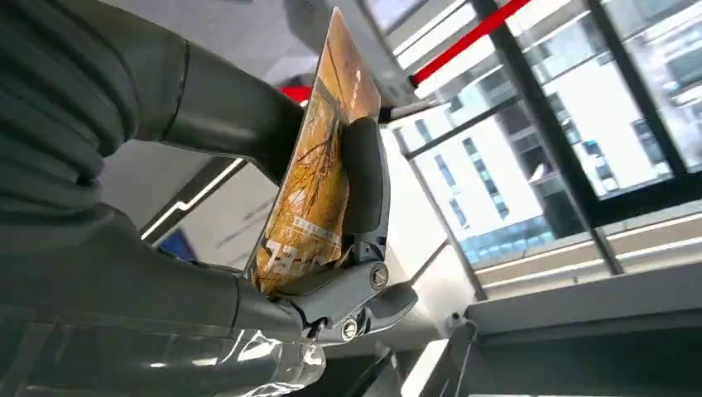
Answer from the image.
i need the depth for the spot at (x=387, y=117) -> 1.19m
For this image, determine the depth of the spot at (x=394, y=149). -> 4.01m
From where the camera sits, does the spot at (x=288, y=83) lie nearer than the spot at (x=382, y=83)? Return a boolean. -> false
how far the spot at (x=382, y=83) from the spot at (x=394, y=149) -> 2.76m
